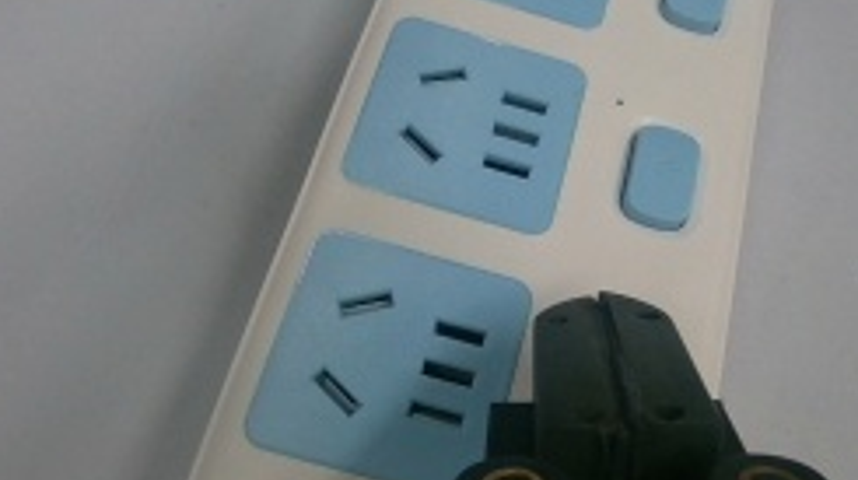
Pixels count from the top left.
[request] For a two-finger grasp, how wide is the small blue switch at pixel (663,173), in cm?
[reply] 1.2
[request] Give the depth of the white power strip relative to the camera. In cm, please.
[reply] 12.6
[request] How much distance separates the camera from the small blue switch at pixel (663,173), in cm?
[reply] 12.9
